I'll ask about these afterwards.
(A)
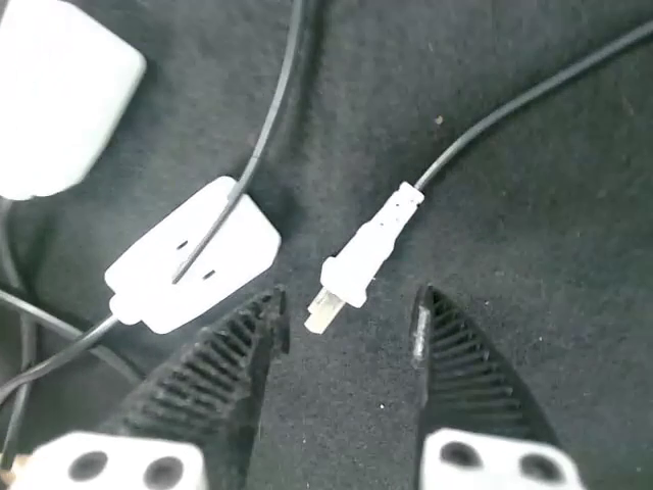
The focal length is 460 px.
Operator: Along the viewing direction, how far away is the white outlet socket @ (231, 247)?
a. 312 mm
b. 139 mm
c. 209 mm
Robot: b. 139 mm
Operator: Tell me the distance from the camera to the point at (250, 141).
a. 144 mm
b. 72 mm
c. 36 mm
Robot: a. 144 mm
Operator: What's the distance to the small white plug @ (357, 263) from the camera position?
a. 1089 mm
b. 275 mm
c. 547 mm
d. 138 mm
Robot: d. 138 mm
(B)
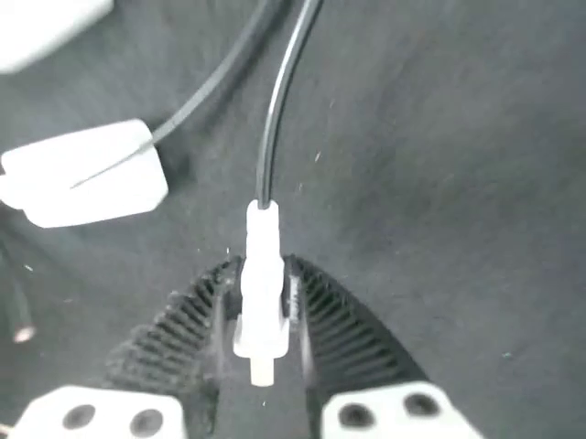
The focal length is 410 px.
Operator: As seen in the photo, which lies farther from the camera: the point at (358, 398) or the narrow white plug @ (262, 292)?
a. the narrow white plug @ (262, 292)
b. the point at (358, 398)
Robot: a. the narrow white plug @ (262, 292)
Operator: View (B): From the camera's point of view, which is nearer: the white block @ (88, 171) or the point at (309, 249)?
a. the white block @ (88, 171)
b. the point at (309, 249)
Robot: a. the white block @ (88, 171)
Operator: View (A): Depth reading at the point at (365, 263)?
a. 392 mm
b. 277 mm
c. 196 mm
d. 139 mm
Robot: d. 139 mm
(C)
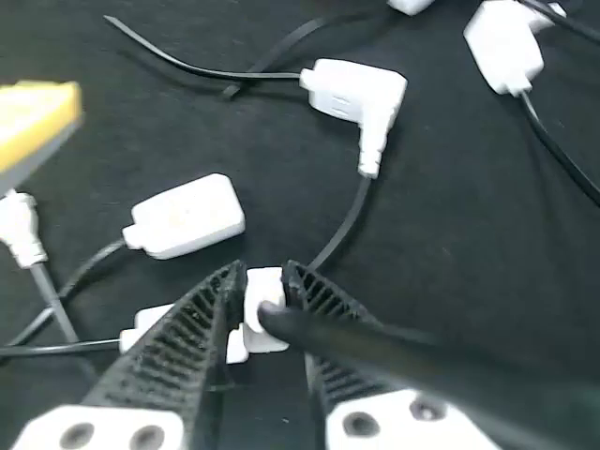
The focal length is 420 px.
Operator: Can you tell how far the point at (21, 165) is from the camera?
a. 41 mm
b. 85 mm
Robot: b. 85 mm
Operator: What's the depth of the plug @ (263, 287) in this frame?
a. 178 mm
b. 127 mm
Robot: b. 127 mm
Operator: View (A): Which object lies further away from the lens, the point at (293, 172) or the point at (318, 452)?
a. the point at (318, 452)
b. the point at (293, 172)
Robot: a. the point at (318, 452)
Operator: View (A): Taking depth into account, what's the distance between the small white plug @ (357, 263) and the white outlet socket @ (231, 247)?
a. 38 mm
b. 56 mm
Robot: a. 38 mm
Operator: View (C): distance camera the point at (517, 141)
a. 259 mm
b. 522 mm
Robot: a. 259 mm
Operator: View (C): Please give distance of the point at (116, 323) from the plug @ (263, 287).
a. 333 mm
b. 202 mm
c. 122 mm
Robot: c. 122 mm
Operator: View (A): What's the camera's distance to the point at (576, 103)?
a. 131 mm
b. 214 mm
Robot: a. 131 mm
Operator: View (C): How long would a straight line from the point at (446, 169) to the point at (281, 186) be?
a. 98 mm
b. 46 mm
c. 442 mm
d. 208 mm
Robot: a. 98 mm
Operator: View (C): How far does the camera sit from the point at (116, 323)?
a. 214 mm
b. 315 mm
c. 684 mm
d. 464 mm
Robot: a. 214 mm
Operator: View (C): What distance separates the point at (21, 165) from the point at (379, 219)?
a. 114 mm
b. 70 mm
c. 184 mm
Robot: c. 184 mm
